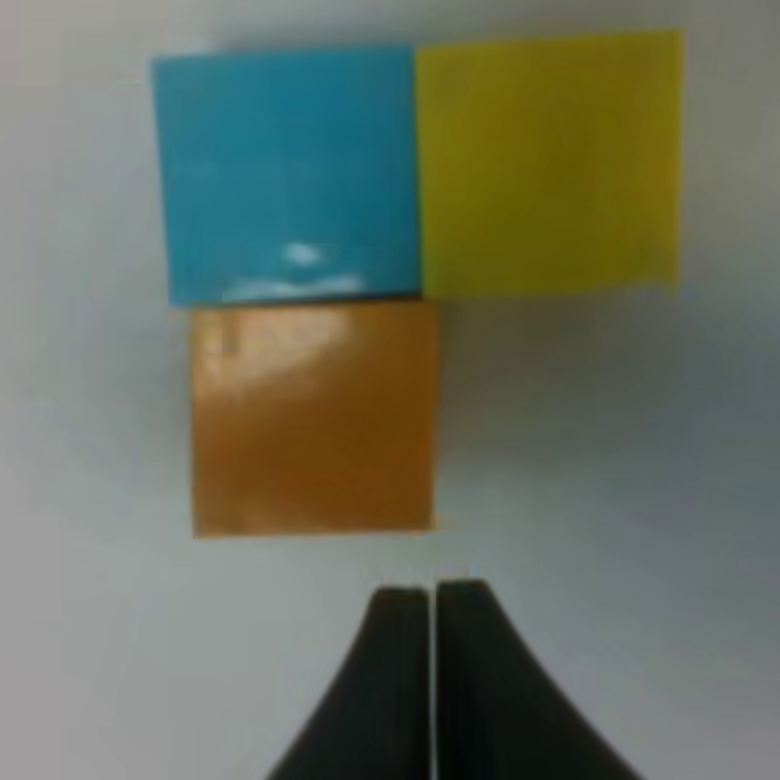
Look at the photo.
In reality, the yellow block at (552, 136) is 4 cm wide.
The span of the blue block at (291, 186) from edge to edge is 4 cm.
